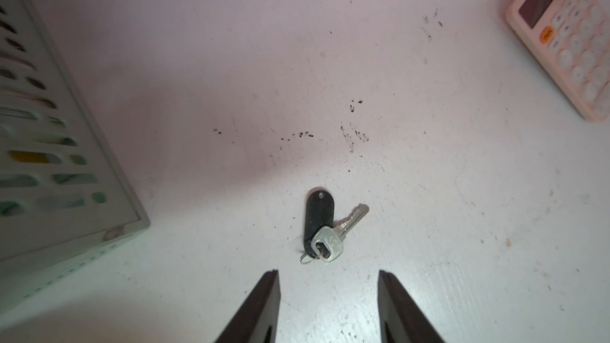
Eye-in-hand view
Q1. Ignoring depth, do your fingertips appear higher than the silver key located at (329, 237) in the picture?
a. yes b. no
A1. b

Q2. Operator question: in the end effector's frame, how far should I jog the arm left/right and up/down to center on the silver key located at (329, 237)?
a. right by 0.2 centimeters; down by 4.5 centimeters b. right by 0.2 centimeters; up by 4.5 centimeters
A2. a

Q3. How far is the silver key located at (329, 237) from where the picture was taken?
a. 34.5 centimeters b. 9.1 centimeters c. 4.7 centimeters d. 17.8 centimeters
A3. d

